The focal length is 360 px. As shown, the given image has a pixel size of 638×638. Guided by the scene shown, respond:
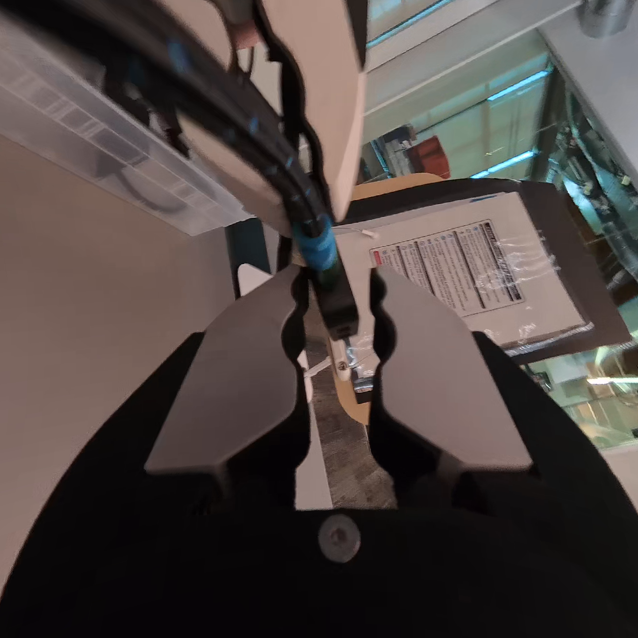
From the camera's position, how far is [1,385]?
260mm

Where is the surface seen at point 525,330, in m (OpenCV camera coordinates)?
(0.262, 0.012, 0.434)

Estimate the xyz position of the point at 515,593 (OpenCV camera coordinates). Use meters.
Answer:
(0.025, 0.034, 0.046)

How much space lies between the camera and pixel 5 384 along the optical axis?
262mm

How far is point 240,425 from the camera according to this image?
0.074 metres

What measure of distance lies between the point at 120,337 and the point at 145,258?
9.9cm

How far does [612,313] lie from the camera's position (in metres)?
0.499

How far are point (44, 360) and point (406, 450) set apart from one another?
0.310 meters

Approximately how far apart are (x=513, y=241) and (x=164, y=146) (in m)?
0.436

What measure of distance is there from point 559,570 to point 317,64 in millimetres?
141

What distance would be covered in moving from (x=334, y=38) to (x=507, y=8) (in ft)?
12.773

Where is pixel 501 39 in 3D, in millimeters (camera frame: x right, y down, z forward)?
(1508, -2309, 2639)

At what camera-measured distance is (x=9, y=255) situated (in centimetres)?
28.6

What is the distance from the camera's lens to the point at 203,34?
10.8cm

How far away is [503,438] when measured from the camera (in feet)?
0.221

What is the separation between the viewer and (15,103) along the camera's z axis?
27.9 centimetres

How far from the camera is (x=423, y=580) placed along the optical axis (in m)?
0.048

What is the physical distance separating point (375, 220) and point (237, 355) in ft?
1.496
